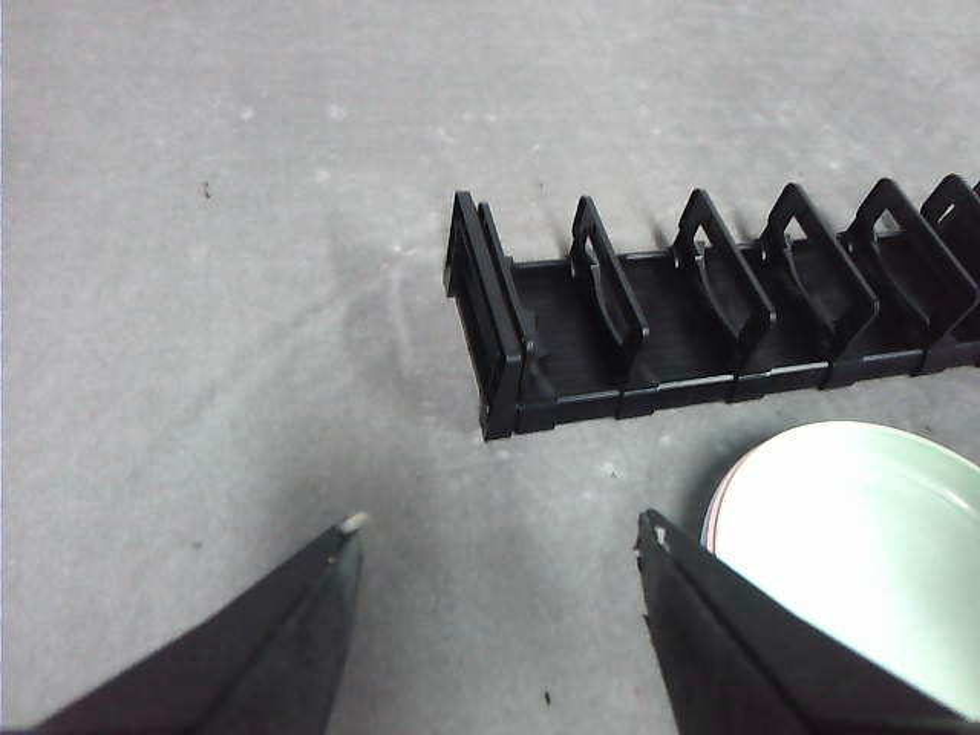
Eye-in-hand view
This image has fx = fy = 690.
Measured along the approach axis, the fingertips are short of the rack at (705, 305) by 33.0 cm.
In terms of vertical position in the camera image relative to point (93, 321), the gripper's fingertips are further down.
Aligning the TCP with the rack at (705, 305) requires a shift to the right.
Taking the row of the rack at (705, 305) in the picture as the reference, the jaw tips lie below it.
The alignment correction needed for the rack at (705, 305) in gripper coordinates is 13.0 cm to the right and 4.8 cm down.
